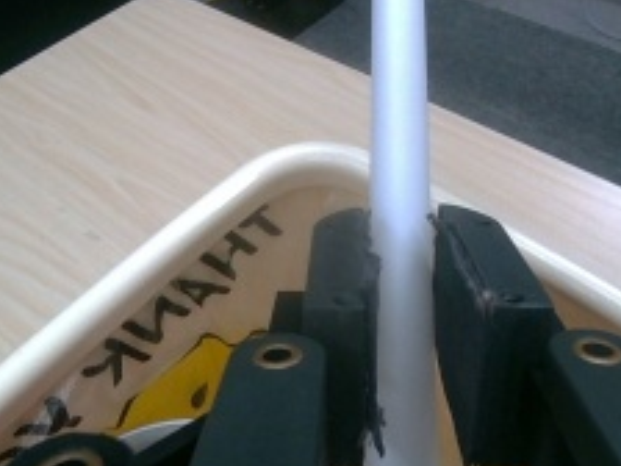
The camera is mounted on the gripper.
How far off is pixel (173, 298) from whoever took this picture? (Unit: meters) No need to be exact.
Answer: 0.16 m.
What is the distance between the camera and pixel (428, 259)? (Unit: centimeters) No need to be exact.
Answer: 10 cm.
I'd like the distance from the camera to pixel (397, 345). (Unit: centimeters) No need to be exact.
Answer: 9 cm.
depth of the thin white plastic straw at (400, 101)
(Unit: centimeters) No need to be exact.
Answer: 12 cm.
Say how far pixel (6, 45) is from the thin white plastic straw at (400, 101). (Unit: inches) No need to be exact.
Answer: 36 in.
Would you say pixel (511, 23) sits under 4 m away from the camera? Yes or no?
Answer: Yes.
